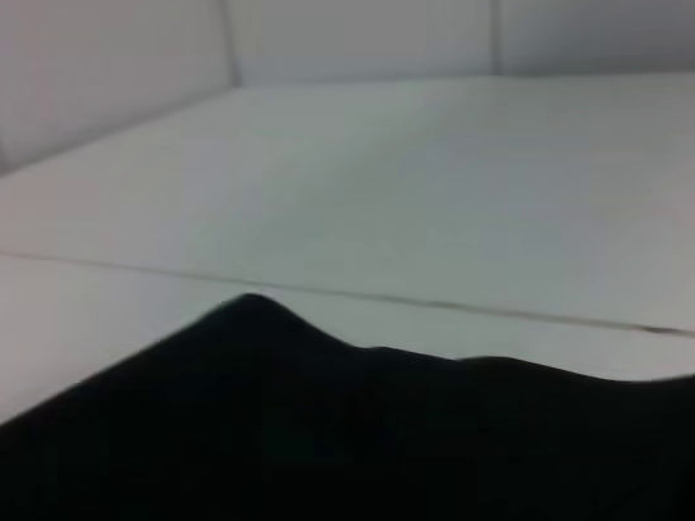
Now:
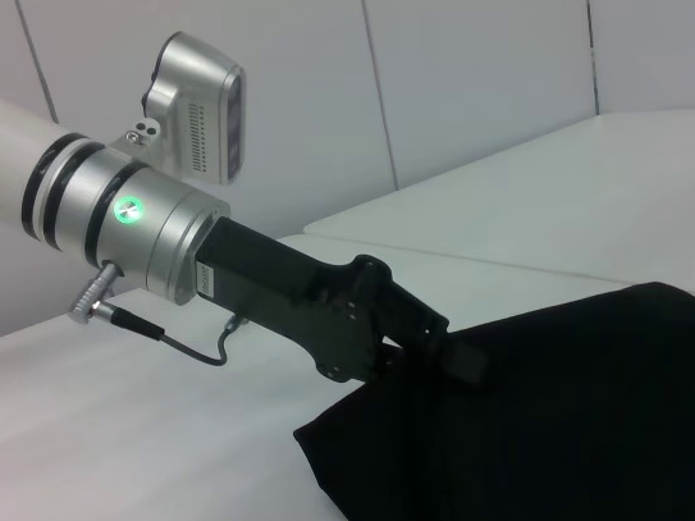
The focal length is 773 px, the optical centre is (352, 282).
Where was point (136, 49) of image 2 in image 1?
out of view
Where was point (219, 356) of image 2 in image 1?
out of view
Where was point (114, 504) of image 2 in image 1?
out of view
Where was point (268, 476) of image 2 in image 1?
out of view
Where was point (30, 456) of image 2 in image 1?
out of view
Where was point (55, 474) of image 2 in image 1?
out of view
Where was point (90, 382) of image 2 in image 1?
out of view
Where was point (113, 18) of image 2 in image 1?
out of view
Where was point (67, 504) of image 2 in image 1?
out of view
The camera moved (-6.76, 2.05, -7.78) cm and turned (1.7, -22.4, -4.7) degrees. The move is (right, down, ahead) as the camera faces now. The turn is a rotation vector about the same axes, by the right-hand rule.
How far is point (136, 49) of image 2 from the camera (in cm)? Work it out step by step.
Same point in image 1: out of view, so can't triangulate
Depth by eye ≈ 83.7 cm
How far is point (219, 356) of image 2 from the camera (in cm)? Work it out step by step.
Same point in image 1: out of view, so can't triangulate
Depth by eye ≈ 58.8 cm
